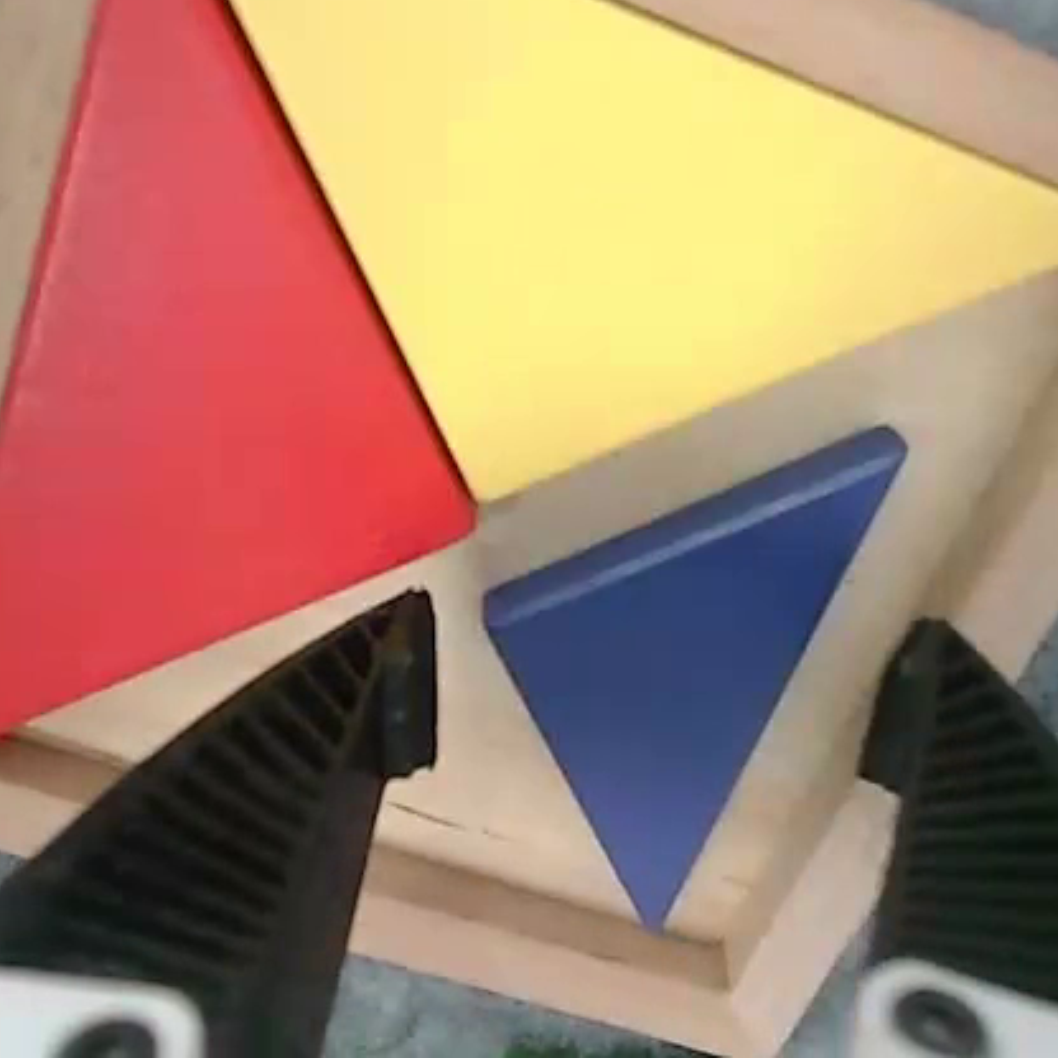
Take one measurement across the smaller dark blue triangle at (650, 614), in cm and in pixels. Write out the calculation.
Physical span ≈ 3.2 cm
Edge pixels: (551, 563), (783, 684)
Span in pixels = √((783 - 551)² + (684 - 563)²) = 262 px
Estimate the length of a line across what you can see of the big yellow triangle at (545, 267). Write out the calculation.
Physical span ≈ 4.9 cm
Edge pixels: (460, 470), (650, 20)
Span in pixels = √((650 - 460)² + (470 - 20)²) = 488 px
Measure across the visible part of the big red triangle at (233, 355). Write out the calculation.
Physical span ≈ 4.1 cm
Edge pixels: (26, 305), (419, 401)
Span in pixels = √((419 - 26)² + (401 - 305)²) = 405 px
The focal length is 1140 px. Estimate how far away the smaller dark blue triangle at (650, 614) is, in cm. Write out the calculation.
Distance from the camera = focal length × physical span / span in pixels = 1140 × 3.2 / 262 = 13.9 cm
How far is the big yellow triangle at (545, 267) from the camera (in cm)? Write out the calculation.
Distance from the camera = focal length × physical span / span in pixels = 1140 × 4.9 / 488 = 11.4 cm
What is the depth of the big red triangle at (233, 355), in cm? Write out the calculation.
Distance from the camera = focal length × physical span / span in pixels = 1140 × 4.1 / 405 = 11.5 cm
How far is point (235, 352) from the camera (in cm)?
12.0
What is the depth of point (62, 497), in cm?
12.5
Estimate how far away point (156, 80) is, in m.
0.11
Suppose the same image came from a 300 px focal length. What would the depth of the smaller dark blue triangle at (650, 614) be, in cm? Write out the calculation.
Distance from the camera = focal length × physical span / span in pixels = 300 × 3.2 / 262 = 3.7 cm
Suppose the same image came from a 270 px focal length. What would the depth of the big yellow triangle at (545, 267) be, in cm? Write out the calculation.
Distance from the camera = focal length × physical span / span in pixels = 270 × 4.9 / 488 = 2.7 cm
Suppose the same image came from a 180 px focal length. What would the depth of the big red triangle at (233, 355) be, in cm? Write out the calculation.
Distance from the camera = focal length × physical span / span in pixels = 180 × 4.1 / 405 = 1.8 cm
